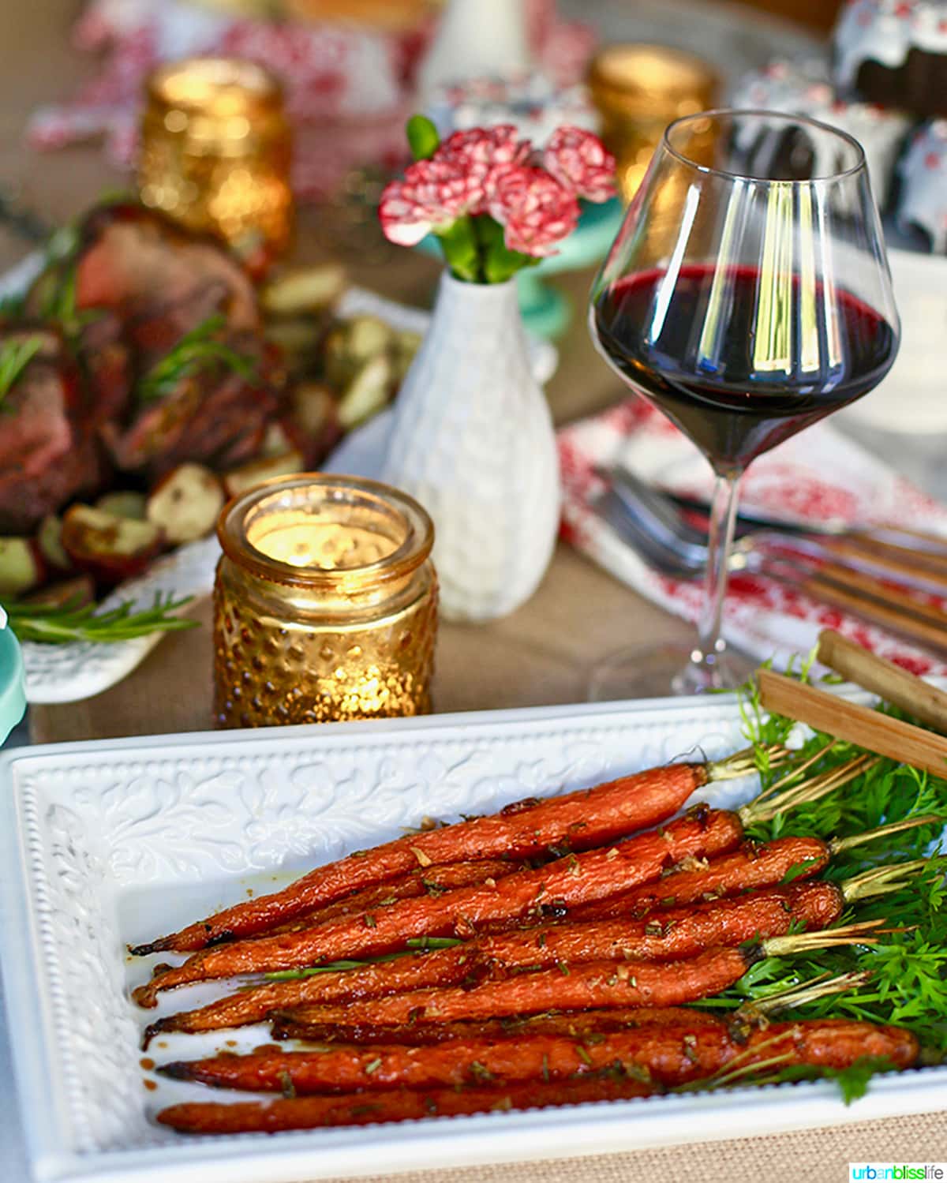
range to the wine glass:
669 mm
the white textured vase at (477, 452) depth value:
785 mm
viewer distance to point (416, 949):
631 mm
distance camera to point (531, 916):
639 mm
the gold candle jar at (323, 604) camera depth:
672 mm
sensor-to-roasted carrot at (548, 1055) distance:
585 mm
